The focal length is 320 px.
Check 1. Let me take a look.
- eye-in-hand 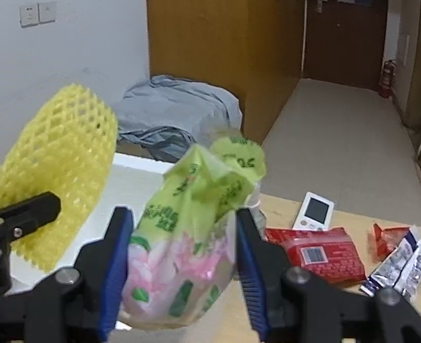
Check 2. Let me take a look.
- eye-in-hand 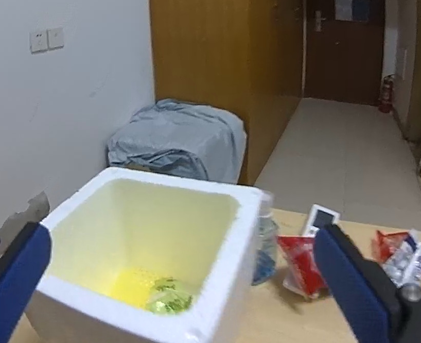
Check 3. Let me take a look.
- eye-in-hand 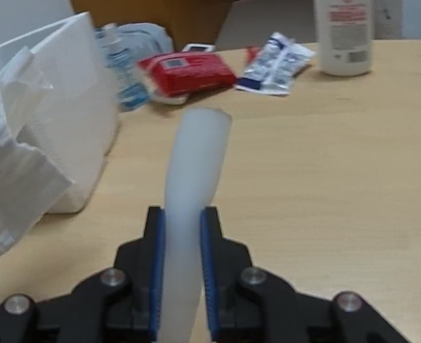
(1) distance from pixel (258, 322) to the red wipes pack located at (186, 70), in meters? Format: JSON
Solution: {"answer_m": 0.37}
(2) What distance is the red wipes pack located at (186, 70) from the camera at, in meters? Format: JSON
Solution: {"answer_m": 0.40}
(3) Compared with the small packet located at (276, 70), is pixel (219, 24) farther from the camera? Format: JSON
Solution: {"answer": true}
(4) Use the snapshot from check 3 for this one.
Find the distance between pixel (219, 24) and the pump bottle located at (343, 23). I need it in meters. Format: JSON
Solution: {"answer_m": 2.73}
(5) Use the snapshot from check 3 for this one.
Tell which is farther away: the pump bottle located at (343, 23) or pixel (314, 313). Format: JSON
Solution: {"answer": "pump bottle located at (343, 23)"}
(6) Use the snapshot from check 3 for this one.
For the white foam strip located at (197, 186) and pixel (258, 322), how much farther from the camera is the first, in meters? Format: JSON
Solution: {"answer_m": 0.06}
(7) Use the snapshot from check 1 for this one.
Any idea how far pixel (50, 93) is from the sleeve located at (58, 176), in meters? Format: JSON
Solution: {"answer_m": 1.17}
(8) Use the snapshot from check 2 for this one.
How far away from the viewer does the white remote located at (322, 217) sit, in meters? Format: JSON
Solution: {"answer_m": 0.49}
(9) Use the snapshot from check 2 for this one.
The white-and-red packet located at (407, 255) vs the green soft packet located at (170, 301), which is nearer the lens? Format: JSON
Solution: {"answer": "green soft packet"}
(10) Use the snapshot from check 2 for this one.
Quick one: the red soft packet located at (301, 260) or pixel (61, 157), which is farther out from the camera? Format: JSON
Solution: {"answer": "pixel (61, 157)"}
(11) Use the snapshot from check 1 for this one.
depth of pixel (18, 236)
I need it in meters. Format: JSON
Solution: {"answer_m": 0.14}
